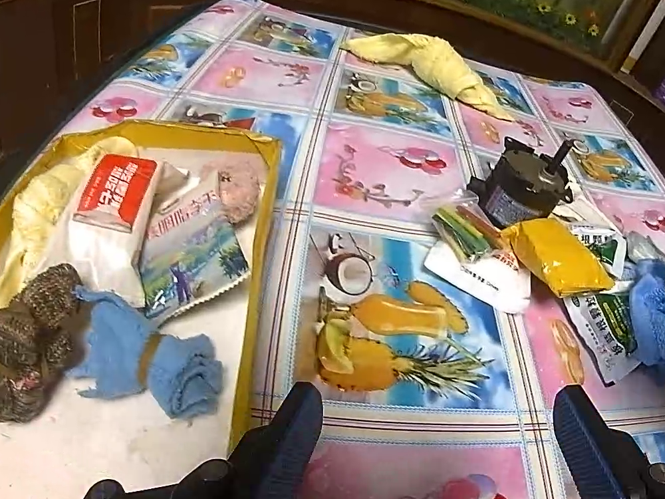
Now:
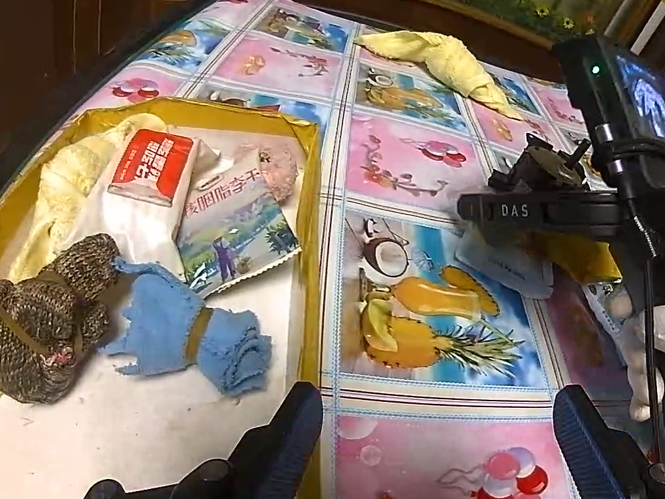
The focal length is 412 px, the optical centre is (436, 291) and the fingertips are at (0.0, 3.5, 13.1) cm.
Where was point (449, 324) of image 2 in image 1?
[411, 344]
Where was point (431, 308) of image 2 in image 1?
[393, 327]
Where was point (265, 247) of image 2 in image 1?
[218, 270]
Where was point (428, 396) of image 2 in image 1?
[383, 420]
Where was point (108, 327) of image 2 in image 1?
[71, 353]
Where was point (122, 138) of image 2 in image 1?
[91, 163]
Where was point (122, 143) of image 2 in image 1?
[89, 169]
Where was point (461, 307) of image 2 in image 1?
[426, 324]
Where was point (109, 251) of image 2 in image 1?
[70, 280]
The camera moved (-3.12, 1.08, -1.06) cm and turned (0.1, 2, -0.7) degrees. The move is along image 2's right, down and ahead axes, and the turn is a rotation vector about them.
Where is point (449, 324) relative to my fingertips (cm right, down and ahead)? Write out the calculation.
In image 1: (411, 344)
Lens distortion: small
With the camera's turn undone = (411, 344) rotated by (-0.1, -2, 0.7) degrees = (396, 344)
Disparity in x = 396 - 449 = -53 px
Pixels from centre = 396 - 436 = -40 px
Depth = (focal length · move right - pixels from centre · move ahead) / disparity = (412 · (-3.12) - (-40) · (-1.06)) / (-53) = (-1285.44 - 42.4) / (-53) = -1327.84 / (-53) = 25.1 cm
Right of the camera = (x - centre x) · depth / focal length = (449 - 436) · 25.1 / 412 = 0.8 cm
Down from the camera = (y - centre y) · depth / focal length = (324 - 291) · 25.1 / 412 = 2.0 cm
From the fingertips = (right, down, depth) - fingertips = (0.8, 2.0, 25.1) - (0.0, 3.5, 13.1) = (0.8, -1.5, 12.0) cm
Between the fingers? no
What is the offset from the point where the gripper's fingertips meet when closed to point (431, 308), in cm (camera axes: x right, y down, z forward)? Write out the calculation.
In image 1: (393, 327)
Lens distortion: small
With the camera's turn undone = (393, 327) rotated by (-0.1, -2, 0.7) degrees = (378, 327)
Disparity in x = 378 - 431 = -53 px
Pixels from centre = 378 - 436 = -58 px
Depth = (focal length · move right - pixels from centre · move ahead) / disparity = (412 · (-3.12) - (-58) · (-1.06)) / (-53) = (-1285.44 - 61.48) / (-53) = -1346.92 / (-53) = 25.4 cm
Right of the camera = (x - centre x) · depth / focal length = (431 - 436) · 25.4 / 412 = -0.3 cm
Down from the camera = (y - centre y) · depth / focal length = (308 - 291) · 25.4 / 412 = 1.0 cm
From the fingertips = (right, down, depth) - fingertips = (-0.3, 1.0, 25.4) - (0.0, 3.5, 13.1) = (-0.3, -2.5, 12.3) cm
Between the fingers? no
